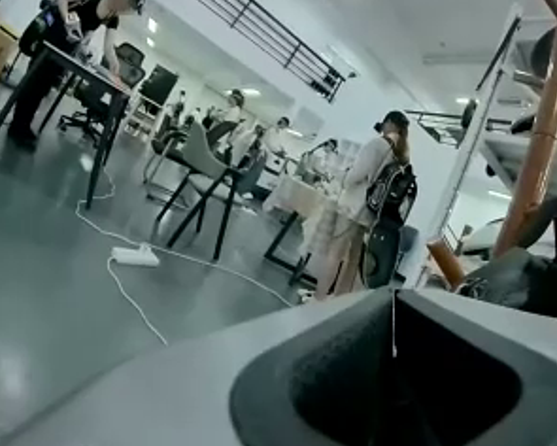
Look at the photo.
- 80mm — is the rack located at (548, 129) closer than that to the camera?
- No.
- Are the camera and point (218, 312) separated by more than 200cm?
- No.
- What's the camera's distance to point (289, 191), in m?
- 2.402m from the camera.
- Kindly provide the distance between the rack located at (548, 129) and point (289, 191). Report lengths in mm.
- approx 2221mm
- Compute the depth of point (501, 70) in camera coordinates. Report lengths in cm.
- About 61.2cm.
